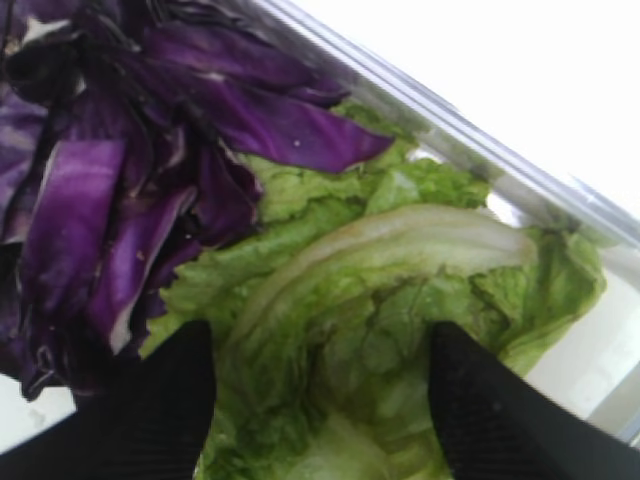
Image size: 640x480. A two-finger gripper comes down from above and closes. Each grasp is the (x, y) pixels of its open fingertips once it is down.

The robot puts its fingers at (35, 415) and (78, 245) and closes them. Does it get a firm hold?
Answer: Yes

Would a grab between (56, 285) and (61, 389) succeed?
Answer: Yes

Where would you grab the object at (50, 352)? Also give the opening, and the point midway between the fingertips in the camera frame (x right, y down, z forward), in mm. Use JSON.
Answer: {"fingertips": [[48, 258], [100, 409]], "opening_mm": 47, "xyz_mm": [-68, 31, 135]}

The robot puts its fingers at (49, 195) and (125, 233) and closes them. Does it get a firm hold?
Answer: No

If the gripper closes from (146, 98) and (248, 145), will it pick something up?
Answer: Yes

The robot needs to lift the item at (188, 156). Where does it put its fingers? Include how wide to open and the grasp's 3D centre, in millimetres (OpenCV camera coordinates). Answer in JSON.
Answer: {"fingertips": [[124, 109], [242, 178]], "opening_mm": 32, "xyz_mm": [-34, -20, 120]}

